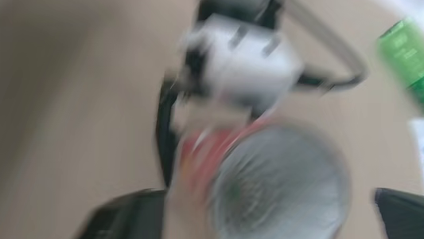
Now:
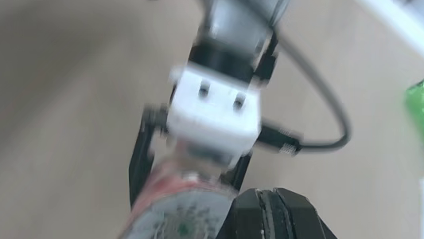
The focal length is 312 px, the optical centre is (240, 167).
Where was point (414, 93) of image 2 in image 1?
[386, 41]
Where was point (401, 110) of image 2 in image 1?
[377, 59]
